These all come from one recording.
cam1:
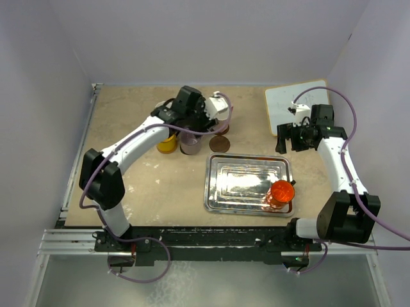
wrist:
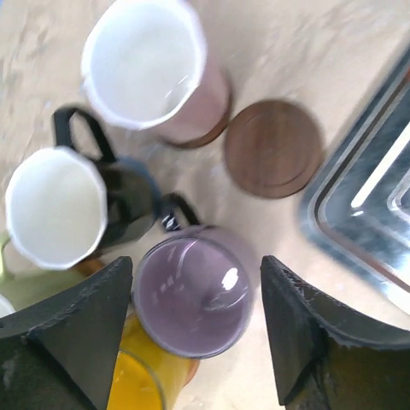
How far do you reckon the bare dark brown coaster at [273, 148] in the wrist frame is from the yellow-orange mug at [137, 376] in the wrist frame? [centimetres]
22.2
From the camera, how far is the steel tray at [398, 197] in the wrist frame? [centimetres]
28.3
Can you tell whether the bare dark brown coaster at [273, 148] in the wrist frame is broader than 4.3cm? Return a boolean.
true
